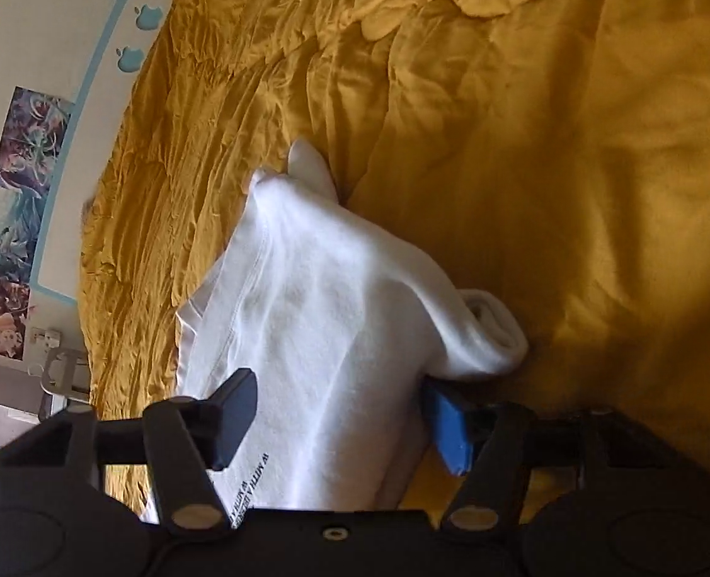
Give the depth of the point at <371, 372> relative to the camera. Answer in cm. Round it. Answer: About 13cm
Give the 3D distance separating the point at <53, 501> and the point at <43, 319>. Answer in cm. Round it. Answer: About 224cm
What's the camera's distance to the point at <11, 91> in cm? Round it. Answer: About 135cm
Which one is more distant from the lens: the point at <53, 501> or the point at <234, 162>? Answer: The point at <234, 162>
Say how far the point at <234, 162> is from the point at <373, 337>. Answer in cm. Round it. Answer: About 38cm
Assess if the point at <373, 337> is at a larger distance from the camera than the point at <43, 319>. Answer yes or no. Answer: No
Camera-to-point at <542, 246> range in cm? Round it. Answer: About 12cm
